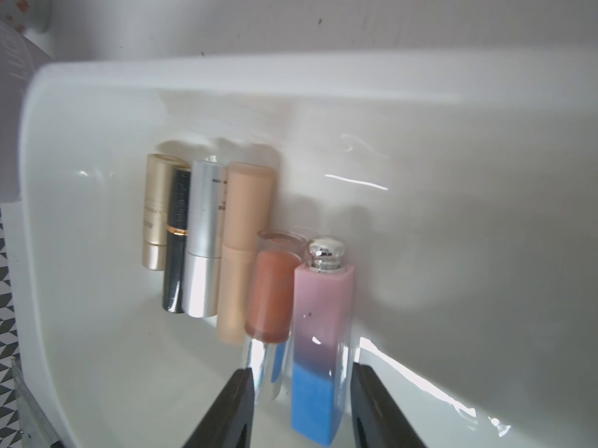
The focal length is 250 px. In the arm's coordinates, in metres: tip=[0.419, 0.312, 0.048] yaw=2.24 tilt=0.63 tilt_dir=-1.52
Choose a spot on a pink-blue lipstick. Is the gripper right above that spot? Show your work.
Pink-blue lipstick: at (320, 341)
Spot straight below the gripper: (303, 370)
Gap right in the picture: about 0.008 m
Gap up in the picture: about 0.014 m
Picture right, in the arm's axes = (cos(yaw), sin(yaw)) = (cos(2.24), sin(2.24)) = (-0.620, 0.784)
Picture up, in the arm's axes = (-sin(yaw), cos(yaw)) = (-0.784, -0.620)
Move = gap right * picture right + gap up * picture up = 0.008 * (-0.620, 0.784) + 0.014 * (-0.784, -0.620) = (-0.016, -0.002) m
New position = tip + move = (0.419, 0.312) + (-0.016, -0.002) = (0.403, 0.310) m
Length of the move = sqrt((-0.016)^2 + (-0.002)^2) = 0.016 m
Lined up (within 0.02 m)? 0.016 < 0.02, so yes
